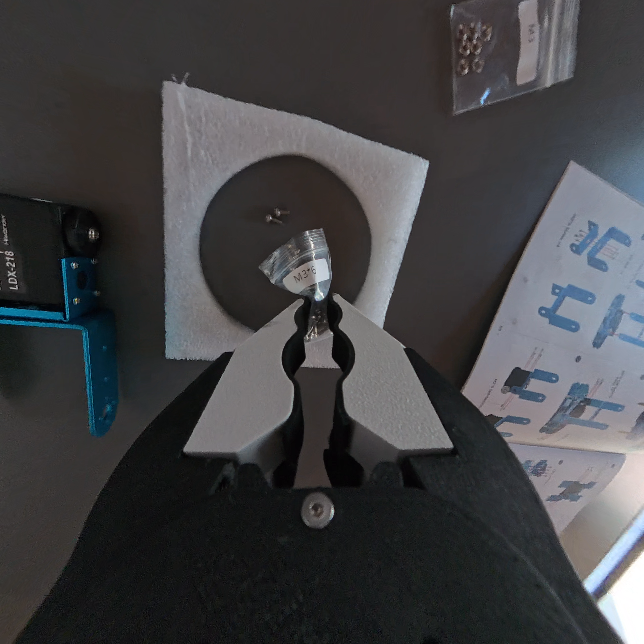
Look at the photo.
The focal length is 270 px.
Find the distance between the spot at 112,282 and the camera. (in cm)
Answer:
13.2
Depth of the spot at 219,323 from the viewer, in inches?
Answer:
5.6
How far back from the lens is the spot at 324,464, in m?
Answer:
0.211
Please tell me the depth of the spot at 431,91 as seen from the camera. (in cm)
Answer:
13.1
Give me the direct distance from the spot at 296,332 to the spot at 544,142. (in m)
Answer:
0.178
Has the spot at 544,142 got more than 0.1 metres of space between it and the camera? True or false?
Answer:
True.
